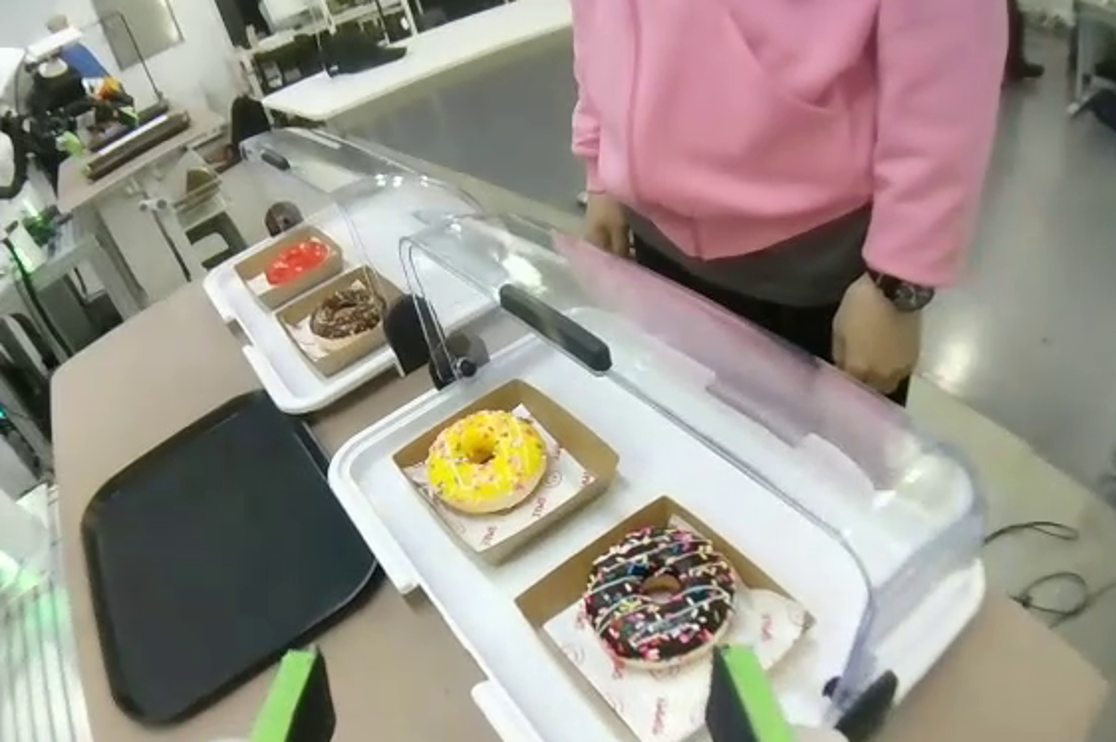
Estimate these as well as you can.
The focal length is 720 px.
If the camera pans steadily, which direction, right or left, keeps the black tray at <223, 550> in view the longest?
left
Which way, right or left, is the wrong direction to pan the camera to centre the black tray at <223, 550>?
right
